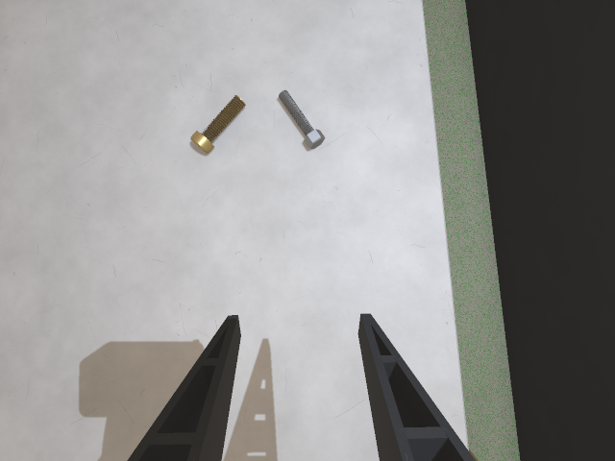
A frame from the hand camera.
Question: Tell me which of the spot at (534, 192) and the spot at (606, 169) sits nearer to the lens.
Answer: The spot at (606, 169)

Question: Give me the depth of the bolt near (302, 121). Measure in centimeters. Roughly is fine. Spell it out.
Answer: Thirty-five centimetres

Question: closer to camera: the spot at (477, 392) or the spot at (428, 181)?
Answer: The spot at (428, 181)

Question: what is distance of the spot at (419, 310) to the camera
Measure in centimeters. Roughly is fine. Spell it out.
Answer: Thirty-three centimetres

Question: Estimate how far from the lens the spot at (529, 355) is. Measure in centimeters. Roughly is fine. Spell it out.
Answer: Seventy-nine centimetres

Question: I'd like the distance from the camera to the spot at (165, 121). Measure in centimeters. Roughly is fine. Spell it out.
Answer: Thirty-seven centimetres

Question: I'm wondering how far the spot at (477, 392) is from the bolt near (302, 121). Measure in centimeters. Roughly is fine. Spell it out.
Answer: Ninety-two centimetres

